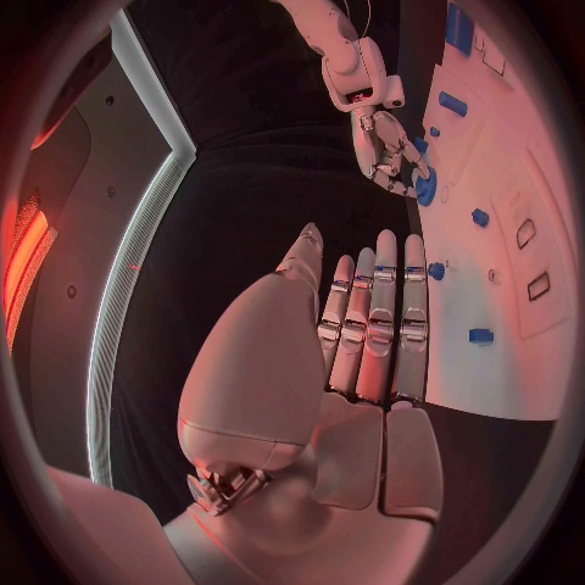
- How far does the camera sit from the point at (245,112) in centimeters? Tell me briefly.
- 89.6 centimetres.
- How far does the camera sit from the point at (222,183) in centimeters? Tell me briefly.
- 89.2 centimetres.
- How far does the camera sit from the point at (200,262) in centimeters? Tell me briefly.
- 75.3 centimetres.
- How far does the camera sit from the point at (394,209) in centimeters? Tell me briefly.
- 56.2 centimetres.
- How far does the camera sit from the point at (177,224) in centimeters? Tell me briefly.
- 92.7 centimetres.
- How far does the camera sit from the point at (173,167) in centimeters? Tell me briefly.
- 105.6 centimetres.
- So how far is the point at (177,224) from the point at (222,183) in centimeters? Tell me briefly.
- Just about 39.5 centimetres.
